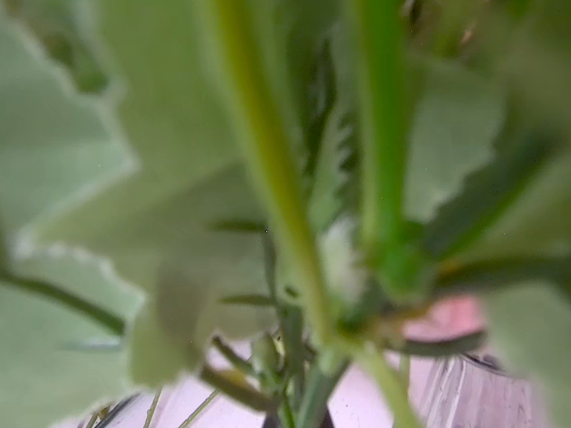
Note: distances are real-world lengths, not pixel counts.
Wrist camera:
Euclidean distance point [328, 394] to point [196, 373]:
1.1 inches
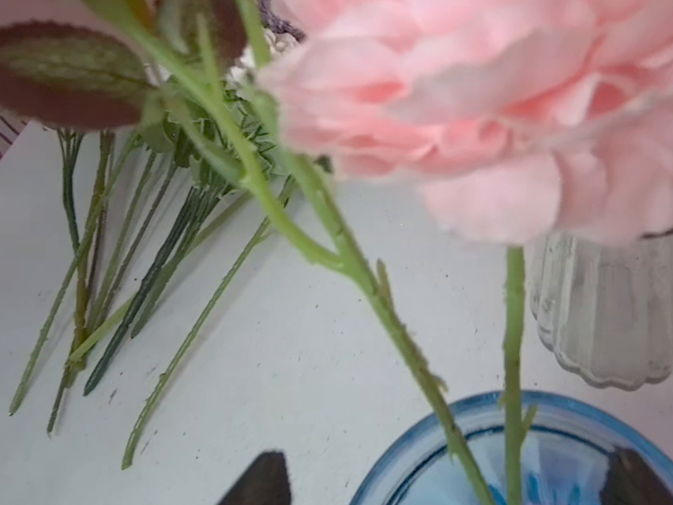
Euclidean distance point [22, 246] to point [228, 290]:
10.4 inches
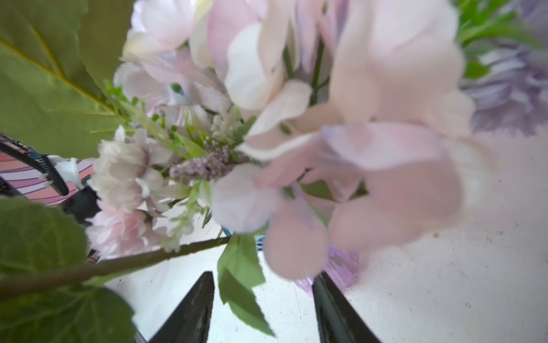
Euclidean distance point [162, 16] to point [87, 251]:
3.3 inches
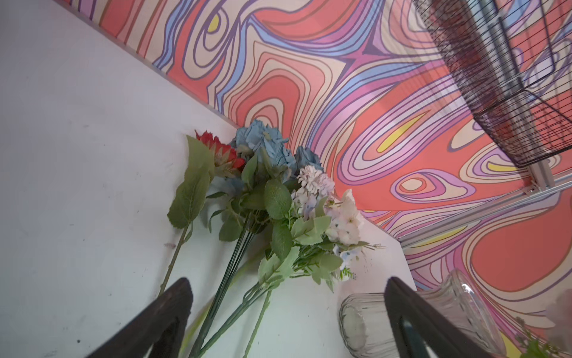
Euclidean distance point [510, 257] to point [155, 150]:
38.0 inches
